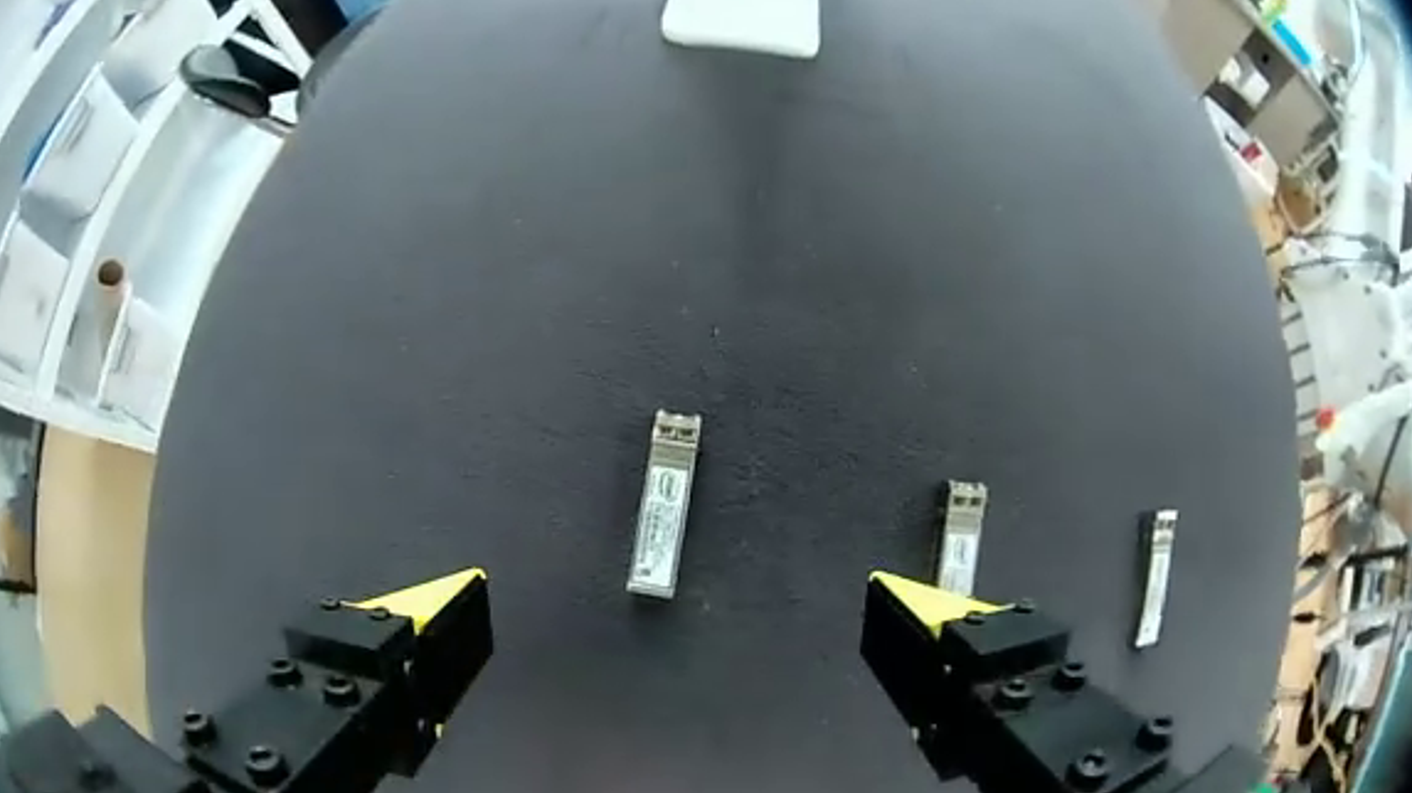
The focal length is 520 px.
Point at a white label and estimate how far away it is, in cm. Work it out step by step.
Location: (664, 491)
Endpoints: (652, 583), (667, 466)
Apparent span = √((667 − 652)² + (583 − 466)²) = 118 px
Physical span ≈ 3.6 cm
Depth = focal length × physical span ÷ apparent span = 520 × 3.6 ÷ 118 = 15.9 cm
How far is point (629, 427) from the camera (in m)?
0.164
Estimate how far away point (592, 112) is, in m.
0.206
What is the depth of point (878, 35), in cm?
21.9
